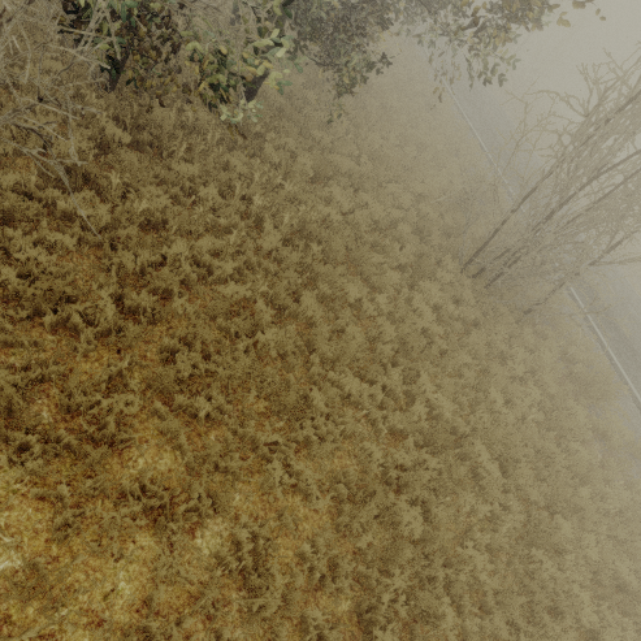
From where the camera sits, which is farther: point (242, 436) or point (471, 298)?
point (471, 298)

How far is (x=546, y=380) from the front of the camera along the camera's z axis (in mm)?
10736

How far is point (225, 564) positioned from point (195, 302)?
3922mm

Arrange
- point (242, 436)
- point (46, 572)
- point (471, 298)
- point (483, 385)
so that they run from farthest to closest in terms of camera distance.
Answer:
point (471, 298)
point (483, 385)
point (242, 436)
point (46, 572)

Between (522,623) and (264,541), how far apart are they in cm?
431

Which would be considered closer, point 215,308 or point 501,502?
point 215,308

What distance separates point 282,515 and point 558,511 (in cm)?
599

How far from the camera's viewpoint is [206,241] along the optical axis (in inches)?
294

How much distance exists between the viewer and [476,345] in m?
10.3

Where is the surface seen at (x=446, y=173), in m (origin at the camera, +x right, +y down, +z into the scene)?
(4.82, -5.60, 16.49)

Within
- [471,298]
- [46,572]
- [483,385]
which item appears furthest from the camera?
[471,298]

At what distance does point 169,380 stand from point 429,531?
183 inches

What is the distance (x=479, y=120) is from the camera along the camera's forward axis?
25042mm

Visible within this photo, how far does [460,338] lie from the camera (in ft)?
35.3

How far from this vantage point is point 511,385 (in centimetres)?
1003

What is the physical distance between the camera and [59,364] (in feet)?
16.1

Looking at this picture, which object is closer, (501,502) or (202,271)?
(202,271)

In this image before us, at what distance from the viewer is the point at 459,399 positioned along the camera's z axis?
8918 millimetres

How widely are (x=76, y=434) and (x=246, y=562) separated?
257 cm

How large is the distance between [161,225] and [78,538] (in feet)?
17.5

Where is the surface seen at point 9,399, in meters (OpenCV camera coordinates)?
(-3.48, 0.89, 4.49)

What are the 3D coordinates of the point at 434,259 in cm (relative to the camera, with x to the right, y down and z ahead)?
(334, -176, 1247)

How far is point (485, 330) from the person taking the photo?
11.1 m
